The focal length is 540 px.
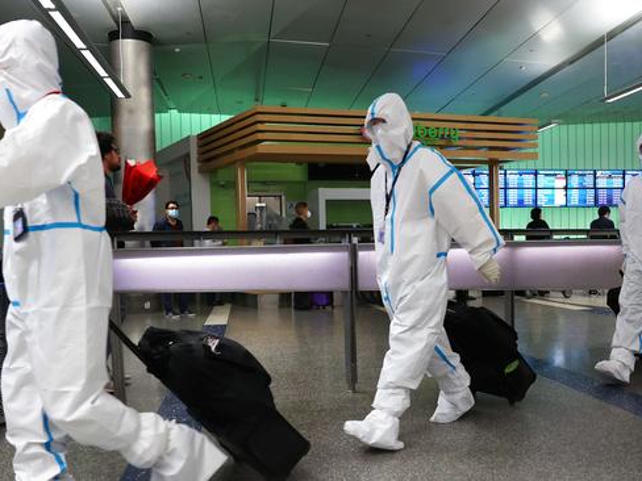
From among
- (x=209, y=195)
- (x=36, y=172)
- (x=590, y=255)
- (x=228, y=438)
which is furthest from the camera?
(x=209, y=195)

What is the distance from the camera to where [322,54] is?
9.29 metres

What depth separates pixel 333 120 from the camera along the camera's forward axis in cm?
919

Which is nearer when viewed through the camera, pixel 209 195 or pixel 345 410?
pixel 345 410

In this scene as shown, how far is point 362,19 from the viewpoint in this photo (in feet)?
25.6

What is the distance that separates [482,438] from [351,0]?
6.30 metres

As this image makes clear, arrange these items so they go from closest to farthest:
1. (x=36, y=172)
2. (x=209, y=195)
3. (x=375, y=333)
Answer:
(x=36, y=172) → (x=375, y=333) → (x=209, y=195)

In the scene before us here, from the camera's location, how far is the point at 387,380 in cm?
233

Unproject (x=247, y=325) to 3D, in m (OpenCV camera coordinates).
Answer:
(-0.80, 0.93, 5.93)

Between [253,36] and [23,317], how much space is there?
24.2 ft

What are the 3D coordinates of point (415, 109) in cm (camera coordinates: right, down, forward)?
(232, -321, 1318)

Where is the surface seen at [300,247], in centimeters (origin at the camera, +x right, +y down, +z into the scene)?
(-12, 4, 332)

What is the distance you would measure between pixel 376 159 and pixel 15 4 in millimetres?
6493

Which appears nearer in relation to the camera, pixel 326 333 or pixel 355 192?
pixel 326 333

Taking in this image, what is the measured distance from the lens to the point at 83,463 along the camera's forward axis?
227cm

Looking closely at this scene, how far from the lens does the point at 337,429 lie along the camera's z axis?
102 inches

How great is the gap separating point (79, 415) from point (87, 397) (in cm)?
5

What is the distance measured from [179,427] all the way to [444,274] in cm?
127

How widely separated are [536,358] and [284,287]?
2.02m

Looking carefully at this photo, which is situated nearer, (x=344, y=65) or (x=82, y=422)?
(x=82, y=422)

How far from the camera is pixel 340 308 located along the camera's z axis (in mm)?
7351

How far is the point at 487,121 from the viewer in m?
9.96

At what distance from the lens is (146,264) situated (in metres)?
3.27
